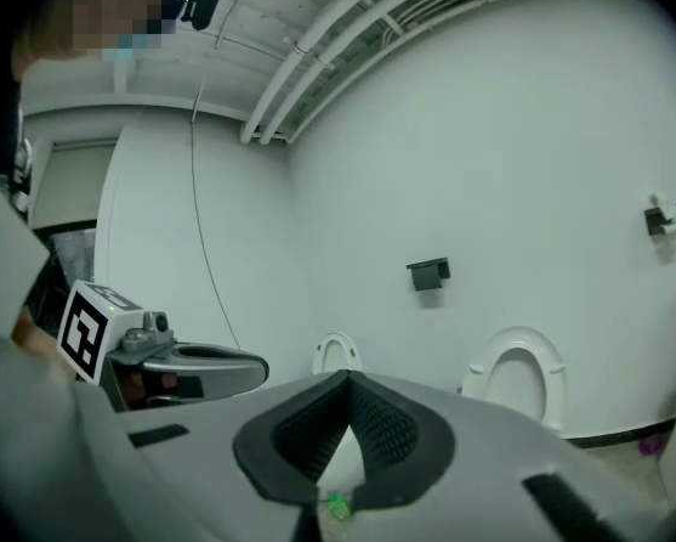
<question>I want to know how far the spot at 210,176 is from the camera.</question>
<answer>1.254 m.</answer>
<question>Find the depth of the spot at 390,213.</question>
<answer>0.990 m.</answer>
<question>Quick one: depth of the spot at 311,359?</question>
<answer>1.488 m.</answer>
